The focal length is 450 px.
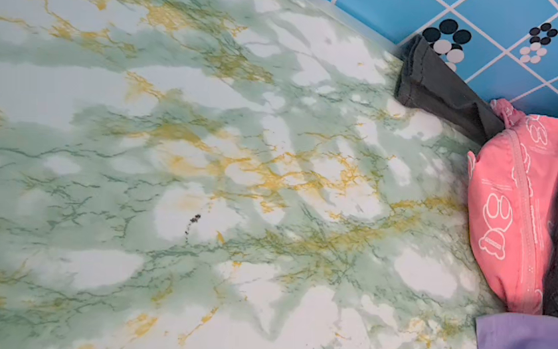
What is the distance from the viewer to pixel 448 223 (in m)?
0.483

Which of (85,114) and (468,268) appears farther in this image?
(468,268)

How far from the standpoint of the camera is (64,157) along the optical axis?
1.141 feet

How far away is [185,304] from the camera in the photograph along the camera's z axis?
1.140ft

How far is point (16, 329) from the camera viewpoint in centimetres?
31.1

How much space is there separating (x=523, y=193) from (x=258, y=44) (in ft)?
1.092

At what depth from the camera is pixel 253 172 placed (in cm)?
40.1

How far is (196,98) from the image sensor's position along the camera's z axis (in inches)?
15.79

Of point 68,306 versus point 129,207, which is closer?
point 68,306

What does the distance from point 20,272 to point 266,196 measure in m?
0.157

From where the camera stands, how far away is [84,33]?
1.244 ft

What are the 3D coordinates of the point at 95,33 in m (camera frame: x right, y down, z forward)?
(-0.126, -0.099, 0.383)

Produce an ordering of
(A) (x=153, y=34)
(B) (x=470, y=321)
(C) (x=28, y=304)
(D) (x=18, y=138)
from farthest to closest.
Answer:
(B) (x=470, y=321)
(A) (x=153, y=34)
(D) (x=18, y=138)
(C) (x=28, y=304)

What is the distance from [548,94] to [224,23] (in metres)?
0.477

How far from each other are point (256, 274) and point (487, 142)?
316 millimetres

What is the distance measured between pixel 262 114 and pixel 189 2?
11.0cm

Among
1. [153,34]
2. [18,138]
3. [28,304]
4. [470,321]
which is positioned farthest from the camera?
[470,321]

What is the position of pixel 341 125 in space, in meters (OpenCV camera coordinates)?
(0.065, -0.048, 0.460)

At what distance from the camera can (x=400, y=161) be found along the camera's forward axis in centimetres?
48.2

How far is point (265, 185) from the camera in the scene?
0.403m

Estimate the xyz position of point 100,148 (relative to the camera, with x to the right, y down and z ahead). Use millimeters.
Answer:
(-113, -19, 359)

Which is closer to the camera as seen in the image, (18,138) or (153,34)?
(18,138)

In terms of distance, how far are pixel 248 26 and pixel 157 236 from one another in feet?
0.664
